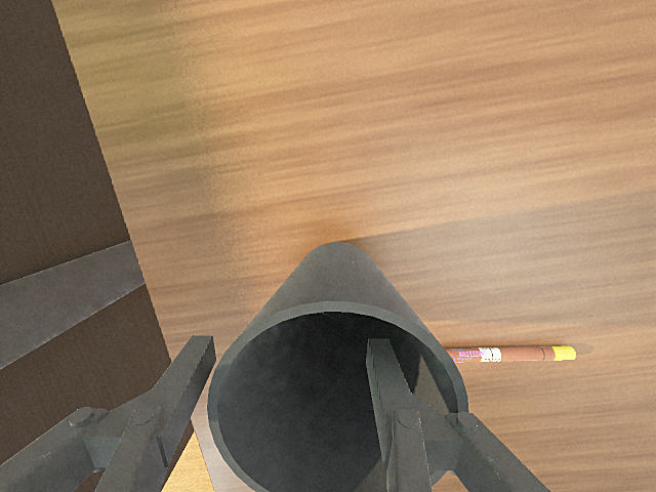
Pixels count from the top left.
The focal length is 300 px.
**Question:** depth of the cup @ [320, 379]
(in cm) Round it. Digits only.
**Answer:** 15

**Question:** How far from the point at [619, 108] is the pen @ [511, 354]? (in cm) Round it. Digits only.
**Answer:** 16

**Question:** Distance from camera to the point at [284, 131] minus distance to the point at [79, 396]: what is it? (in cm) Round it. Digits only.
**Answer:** -29

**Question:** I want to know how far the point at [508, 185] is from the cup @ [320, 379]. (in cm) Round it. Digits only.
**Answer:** 15

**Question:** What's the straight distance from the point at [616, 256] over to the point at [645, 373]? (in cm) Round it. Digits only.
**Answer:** 9

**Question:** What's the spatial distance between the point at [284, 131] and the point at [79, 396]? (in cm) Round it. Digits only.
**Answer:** 54

